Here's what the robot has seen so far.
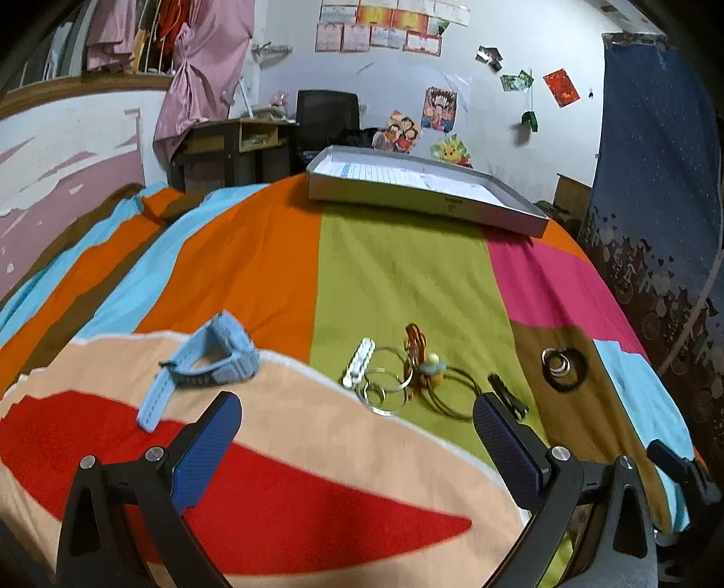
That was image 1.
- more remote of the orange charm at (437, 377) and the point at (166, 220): the point at (166, 220)
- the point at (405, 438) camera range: 18.7 centimetres
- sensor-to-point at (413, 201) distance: 31.6 centimetres
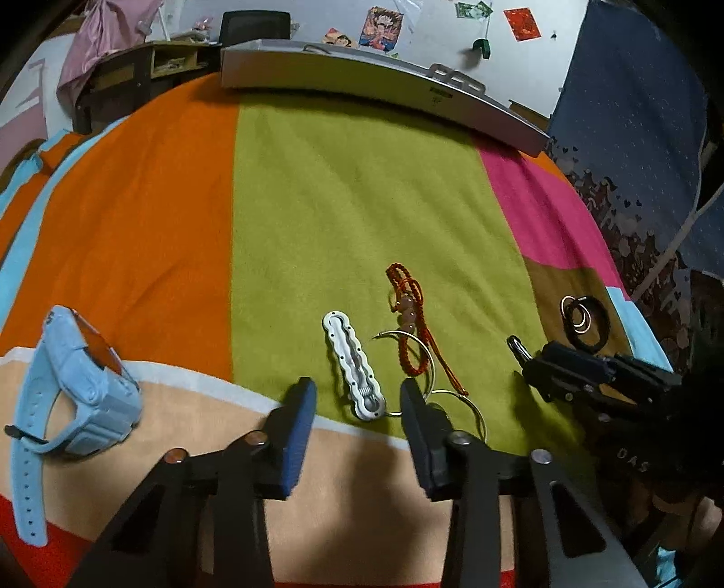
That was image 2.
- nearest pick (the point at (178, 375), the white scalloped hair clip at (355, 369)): the point at (178, 375)
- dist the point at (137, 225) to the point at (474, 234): 22.9 centimetres
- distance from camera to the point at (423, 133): 19.9 centimetres
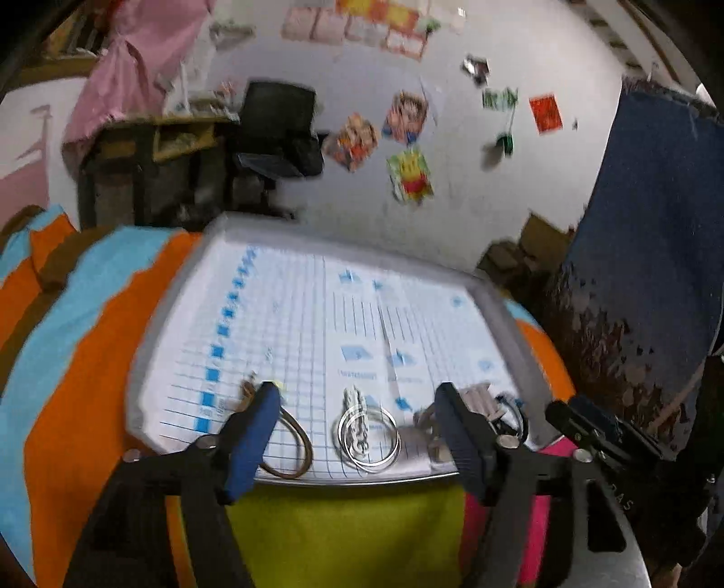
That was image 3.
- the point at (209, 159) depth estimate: 151.8 centimetres
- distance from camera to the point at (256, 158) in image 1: 189.1 centimetres
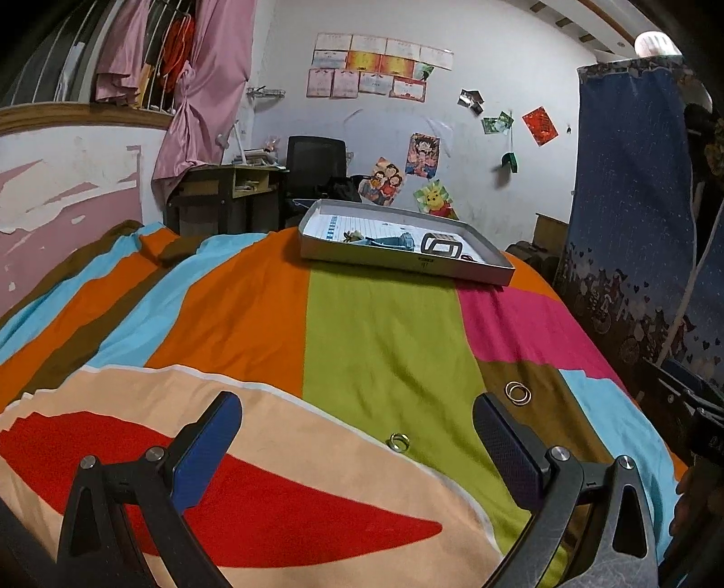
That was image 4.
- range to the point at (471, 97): 166.5 centimetres
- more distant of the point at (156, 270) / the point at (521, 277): the point at (156, 270)
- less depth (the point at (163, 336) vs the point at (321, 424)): the point at (321, 424)
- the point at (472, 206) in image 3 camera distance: 197.8 centimetres
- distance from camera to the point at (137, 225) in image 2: 11.2 centimetres
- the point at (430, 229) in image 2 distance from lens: 18.6 centimetres
